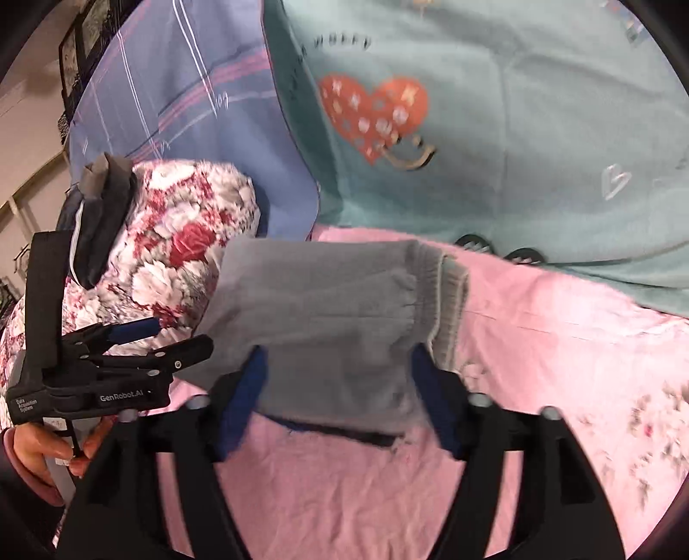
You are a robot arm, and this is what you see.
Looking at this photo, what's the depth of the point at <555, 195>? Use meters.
~0.25m
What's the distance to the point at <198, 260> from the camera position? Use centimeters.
~32cm
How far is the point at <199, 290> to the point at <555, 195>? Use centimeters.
~49cm
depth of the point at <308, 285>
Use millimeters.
~239mm
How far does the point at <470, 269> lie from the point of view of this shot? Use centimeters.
~33cm
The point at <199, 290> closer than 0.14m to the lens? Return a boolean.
False
